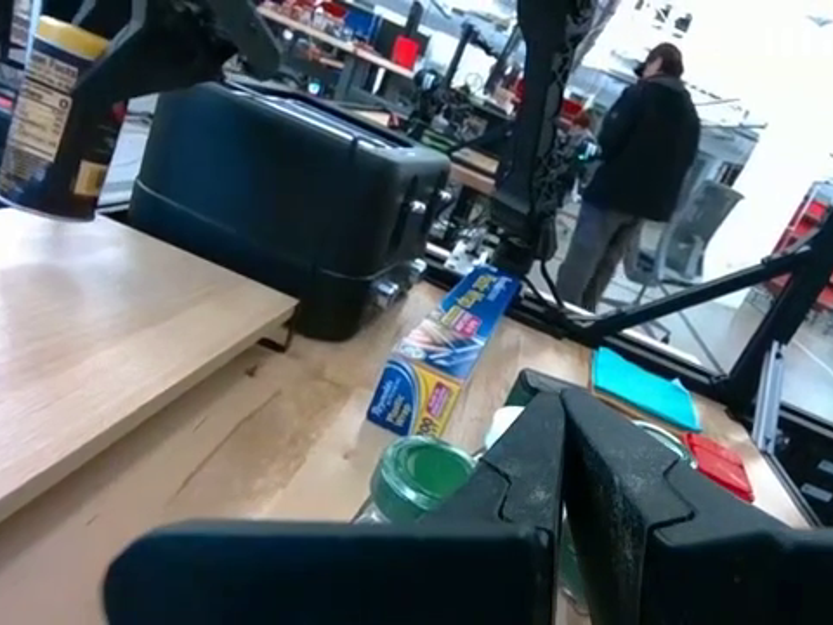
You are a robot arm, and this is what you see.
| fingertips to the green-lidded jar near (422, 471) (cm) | 12.1 |
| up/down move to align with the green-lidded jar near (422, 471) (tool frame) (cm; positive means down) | 7.4 |
